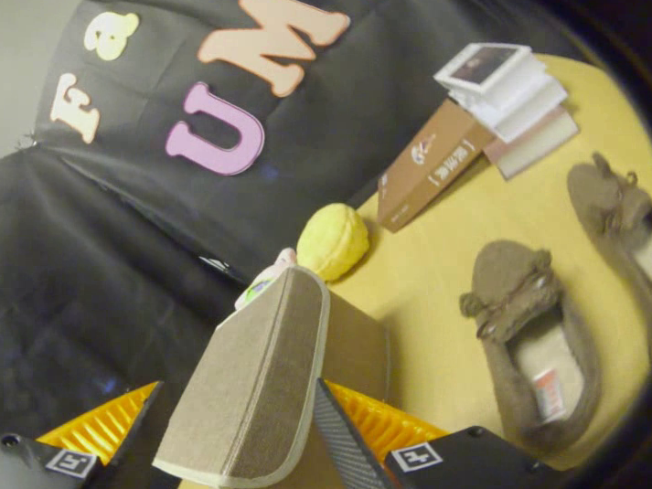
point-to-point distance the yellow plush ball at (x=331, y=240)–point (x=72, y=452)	51.3cm.
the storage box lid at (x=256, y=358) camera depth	22.1cm.
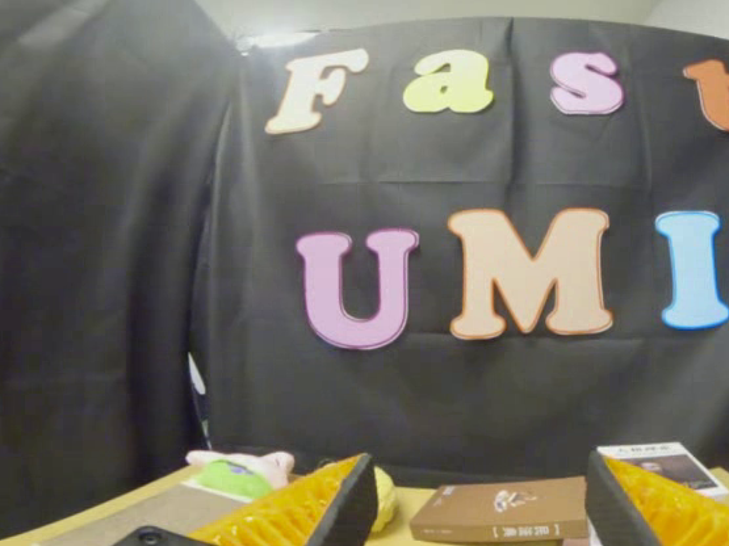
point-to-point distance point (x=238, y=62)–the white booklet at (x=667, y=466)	165.3cm.
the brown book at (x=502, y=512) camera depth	50.5cm.
